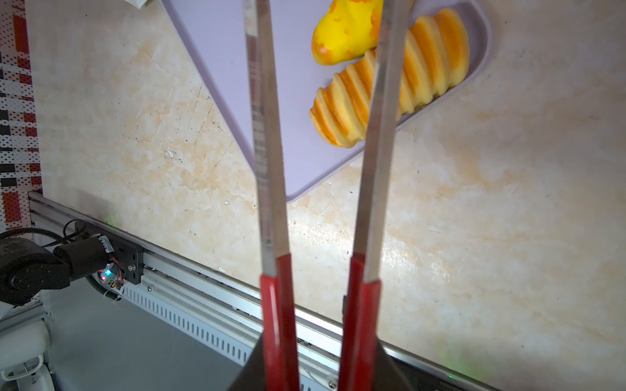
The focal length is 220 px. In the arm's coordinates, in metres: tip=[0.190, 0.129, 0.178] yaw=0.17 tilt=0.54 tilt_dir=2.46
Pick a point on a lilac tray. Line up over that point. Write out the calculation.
Lilac tray: at (207, 22)
Spot straight below the gripper: (368, 227)
Error right in the picture ≈ -0.210 m
Error up in the picture ≈ 0.245 m
Picture right, in the arm's axes = (cos(yaw), sin(yaw)) = (cos(0.17), sin(0.17)) = (0.986, 0.169)
Picture up, in the arm's axes = (-sin(yaw), cos(yaw)) = (-0.169, 0.986)
Move = error right × picture right + error up × picture up = -0.210 × (0.986, 0.169) + 0.245 × (-0.169, 0.986) = (-0.248, 0.206) m
Goal = tip + move = (0.190, 0.129) + (-0.248, 0.206) = (-0.058, 0.335) m
Distance to move = √((-0.248)² + 0.206²) = 0.322 m
Lined up already (within 0.02 m)? 0.322 ≥ 0.02, so no
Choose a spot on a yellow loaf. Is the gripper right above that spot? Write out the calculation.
Yellow loaf: at (435, 68)
Spot straight below the gripper: (368, 227)
Error right in the picture ≈ 0.058 m
Error up in the picture ≈ 0.135 m
Picture right, in the arm's axes = (cos(yaw), sin(yaw)) = (cos(0.17), sin(0.17)) = (0.986, 0.169)
Picture up, in the arm's axes = (-sin(yaw), cos(yaw)) = (-0.169, 0.986)
Move = error right × picture right + error up × picture up = 0.058 × (0.986, 0.169) + 0.135 × (-0.169, 0.986) = (0.034, 0.143) m
Goal = tip + move = (0.190, 0.129) + (0.034, 0.143) = (0.224, 0.272) m
Distance to move = √(0.034² + 0.143²) = 0.147 m
Lined up (within 0.02 m)? 0.147 ≥ 0.02, so no
